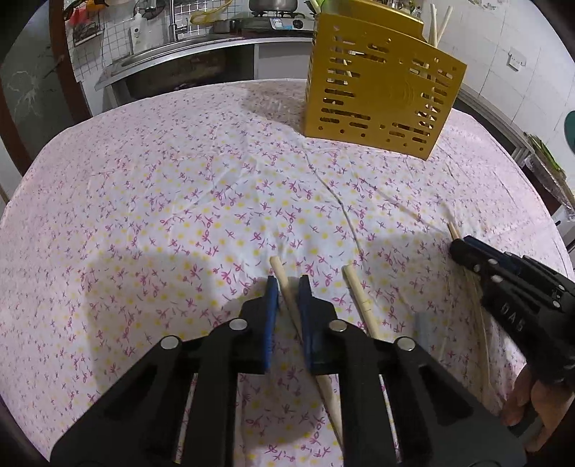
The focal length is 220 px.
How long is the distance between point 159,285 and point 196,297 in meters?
0.026

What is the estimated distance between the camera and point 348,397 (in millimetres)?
42

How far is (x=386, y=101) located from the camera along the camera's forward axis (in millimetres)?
171

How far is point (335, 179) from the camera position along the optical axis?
17.7cm

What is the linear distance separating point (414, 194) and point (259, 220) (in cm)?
13.9

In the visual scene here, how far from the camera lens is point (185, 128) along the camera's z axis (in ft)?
0.680

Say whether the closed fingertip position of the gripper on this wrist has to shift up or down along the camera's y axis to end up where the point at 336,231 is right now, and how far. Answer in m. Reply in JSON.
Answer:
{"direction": "up", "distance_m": 0.033}

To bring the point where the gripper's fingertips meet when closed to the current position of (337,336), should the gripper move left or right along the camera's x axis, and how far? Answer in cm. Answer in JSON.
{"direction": "right", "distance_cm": 1.7}

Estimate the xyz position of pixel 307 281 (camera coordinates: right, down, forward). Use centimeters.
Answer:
(1.0, 2.7, 11.3)

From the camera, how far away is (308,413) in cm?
8.5

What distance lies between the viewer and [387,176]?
184mm

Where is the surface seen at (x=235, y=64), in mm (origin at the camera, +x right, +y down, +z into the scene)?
(-220, -696, 732)

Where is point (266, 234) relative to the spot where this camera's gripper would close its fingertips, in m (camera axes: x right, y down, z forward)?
(-0.013, -0.032, 0.012)

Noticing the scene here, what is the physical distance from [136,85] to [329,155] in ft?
2.791

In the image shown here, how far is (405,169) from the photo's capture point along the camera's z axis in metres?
0.196

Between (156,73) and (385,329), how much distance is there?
3.078 feet

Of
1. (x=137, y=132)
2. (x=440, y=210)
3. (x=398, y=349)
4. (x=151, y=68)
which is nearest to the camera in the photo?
(x=398, y=349)

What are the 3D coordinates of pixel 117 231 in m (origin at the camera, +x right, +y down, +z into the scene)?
(-0.128, 0.002, 0.133)

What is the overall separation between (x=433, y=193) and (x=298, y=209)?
5.48 inches

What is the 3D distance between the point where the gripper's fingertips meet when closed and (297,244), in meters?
0.027

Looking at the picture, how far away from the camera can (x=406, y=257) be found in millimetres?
141

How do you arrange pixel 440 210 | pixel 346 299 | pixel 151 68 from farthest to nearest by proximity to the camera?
pixel 151 68 → pixel 440 210 → pixel 346 299

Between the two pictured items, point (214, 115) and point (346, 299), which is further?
point (214, 115)

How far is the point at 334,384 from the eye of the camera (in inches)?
3.70

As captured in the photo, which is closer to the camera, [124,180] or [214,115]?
[124,180]

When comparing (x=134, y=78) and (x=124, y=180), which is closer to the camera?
(x=124, y=180)

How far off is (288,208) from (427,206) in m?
0.126
